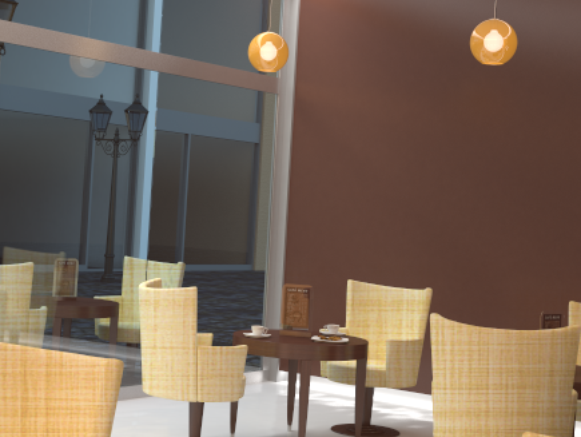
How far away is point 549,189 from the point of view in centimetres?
886

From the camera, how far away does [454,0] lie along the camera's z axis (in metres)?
9.44

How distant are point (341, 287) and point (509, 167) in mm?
1830

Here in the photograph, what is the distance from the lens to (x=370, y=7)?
9922 millimetres

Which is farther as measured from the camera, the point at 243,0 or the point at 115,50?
the point at 243,0

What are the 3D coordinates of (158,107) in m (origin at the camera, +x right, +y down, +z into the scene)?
(-1.02, -0.85, 9.07)

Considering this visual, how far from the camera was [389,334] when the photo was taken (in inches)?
335

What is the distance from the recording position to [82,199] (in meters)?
8.47

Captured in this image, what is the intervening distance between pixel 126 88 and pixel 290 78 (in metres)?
2.02

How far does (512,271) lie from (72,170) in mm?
3379

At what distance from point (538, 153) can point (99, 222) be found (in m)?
3.31

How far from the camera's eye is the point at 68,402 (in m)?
3.77

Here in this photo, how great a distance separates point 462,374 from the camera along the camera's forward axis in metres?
5.76

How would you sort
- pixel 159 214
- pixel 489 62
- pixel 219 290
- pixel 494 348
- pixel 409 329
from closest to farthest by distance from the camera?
pixel 494 348, pixel 489 62, pixel 409 329, pixel 159 214, pixel 219 290

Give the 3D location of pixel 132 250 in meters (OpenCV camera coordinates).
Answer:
(-1.19, 0.24, 8.92)

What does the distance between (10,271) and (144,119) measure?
1.69 meters

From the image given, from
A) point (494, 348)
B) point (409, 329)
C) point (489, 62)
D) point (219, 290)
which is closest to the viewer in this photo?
point (494, 348)

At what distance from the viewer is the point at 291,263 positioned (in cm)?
1032

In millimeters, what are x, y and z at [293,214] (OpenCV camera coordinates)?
(22, -36, 10328)

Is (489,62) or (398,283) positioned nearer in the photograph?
(489,62)

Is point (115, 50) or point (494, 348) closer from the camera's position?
point (494, 348)

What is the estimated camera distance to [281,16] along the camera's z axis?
10.3m

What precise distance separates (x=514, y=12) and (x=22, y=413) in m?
6.27
